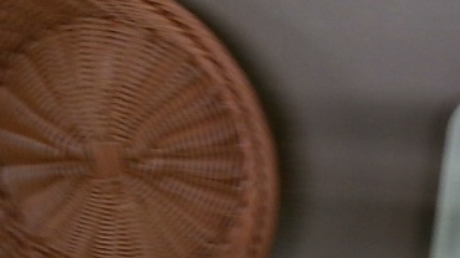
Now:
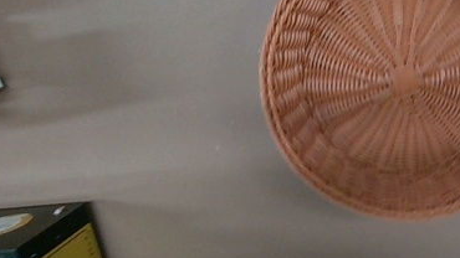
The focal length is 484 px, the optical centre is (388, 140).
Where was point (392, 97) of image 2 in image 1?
[91, 177]
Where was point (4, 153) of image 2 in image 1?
out of view
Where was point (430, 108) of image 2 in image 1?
[143, 203]
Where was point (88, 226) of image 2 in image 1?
out of view
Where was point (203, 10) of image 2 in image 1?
out of view
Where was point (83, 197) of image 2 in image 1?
out of view
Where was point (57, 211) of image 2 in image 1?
out of view
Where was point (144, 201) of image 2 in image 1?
out of view
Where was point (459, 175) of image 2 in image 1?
out of view
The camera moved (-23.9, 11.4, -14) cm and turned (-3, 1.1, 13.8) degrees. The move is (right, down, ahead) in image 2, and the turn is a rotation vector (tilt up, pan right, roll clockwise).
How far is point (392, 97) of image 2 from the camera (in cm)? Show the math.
In image 1: (91, 177)
Lens distortion: small
Corrected for the turn = (91, 177) rotated by (3, -1.1, -13.8) degrees = (95, 223)
Parallax in x = 95 - 392 = -297 px
Pixels from centre = 95 - 388 = -293 px
Depth = (focal length * move right - pixels from centre * move ahead) / parallax = (484 * (-23.9) - (-293) * (-14)) / (-297) = (-11567.6 - 4102) / (-297) = -15669.6 / (-297) = 52.8 cm
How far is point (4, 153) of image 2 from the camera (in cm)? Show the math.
In image 1: out of view, so can't triangulate
Estimated depth: about 56.8 cm
